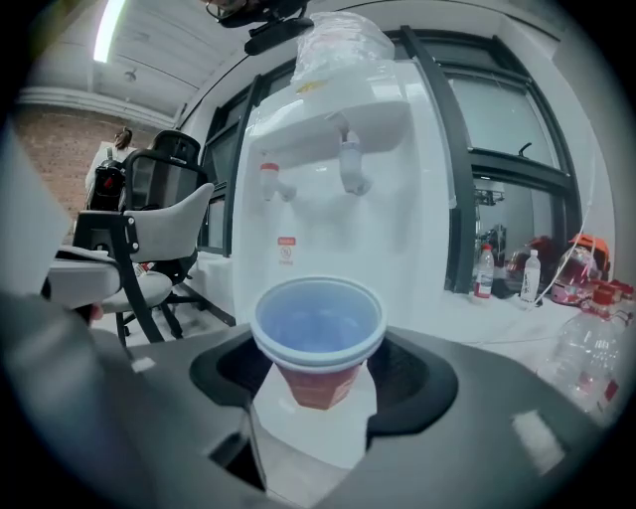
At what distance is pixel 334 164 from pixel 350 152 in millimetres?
60

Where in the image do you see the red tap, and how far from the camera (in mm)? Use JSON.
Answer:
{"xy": [270, 179], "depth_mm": 177}

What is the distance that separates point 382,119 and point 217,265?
3.554 ft

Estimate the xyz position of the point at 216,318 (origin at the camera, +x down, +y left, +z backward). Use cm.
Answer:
(47.5, 74.1, -87.9)

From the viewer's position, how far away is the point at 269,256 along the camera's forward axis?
0.238 meters

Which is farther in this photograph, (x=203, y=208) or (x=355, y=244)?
(x=203, y=208)

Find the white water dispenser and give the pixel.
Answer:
[338, 169]

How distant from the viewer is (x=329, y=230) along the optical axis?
0.628ft

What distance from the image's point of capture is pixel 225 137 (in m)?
1.384

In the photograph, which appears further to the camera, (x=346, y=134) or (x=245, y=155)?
(x=245, y=155)

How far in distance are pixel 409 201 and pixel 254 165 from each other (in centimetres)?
24.2

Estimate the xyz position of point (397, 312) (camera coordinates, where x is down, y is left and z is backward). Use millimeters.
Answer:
(69, -87, -150)

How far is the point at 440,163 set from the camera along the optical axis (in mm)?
110

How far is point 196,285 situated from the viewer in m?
1.051

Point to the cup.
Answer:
(318,333)

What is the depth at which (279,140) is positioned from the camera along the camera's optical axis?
0.645 ft

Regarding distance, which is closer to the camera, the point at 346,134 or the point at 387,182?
the point at 346,134

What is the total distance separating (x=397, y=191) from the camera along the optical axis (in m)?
0.151

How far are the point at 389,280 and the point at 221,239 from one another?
1904 millimetres

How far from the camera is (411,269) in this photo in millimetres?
137
